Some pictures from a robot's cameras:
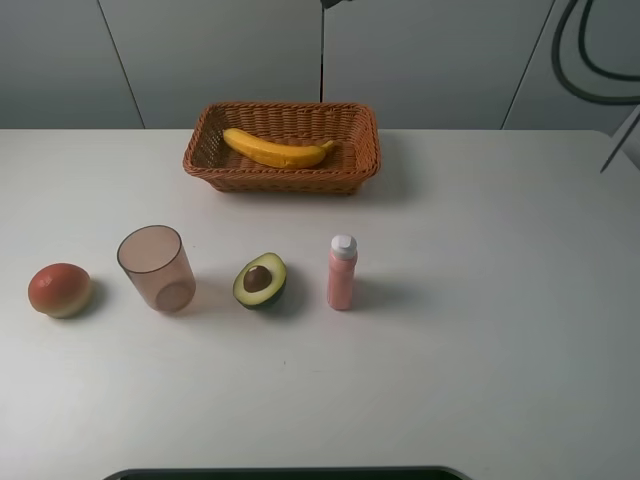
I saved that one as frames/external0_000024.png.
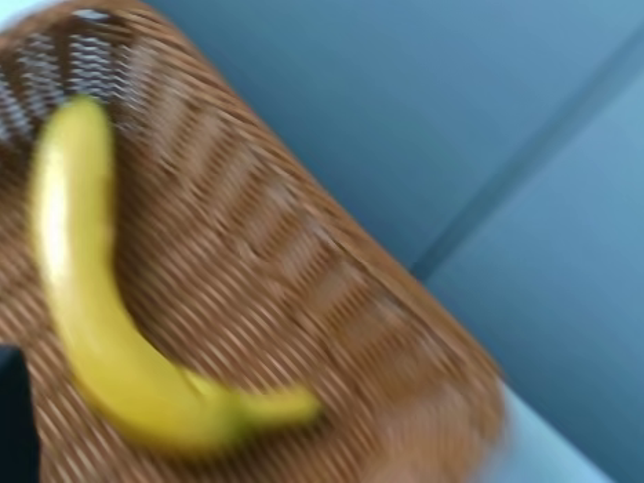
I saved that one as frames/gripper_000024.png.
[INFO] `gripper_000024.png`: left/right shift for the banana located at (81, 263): 0.11 m to the left
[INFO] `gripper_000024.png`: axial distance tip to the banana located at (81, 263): 0.22 m
